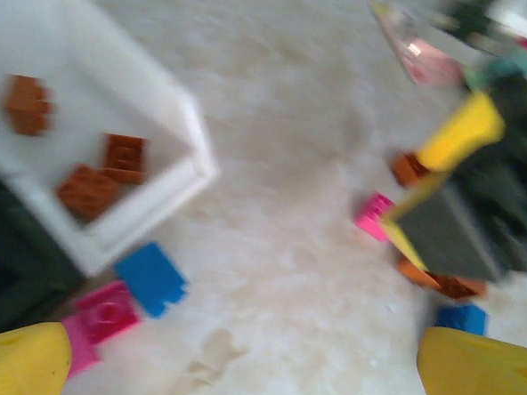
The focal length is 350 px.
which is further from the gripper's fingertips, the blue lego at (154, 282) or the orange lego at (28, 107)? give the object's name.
the orange lego

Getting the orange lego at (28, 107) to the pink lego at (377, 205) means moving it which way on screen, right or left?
right

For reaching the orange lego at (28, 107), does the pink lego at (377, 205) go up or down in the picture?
up

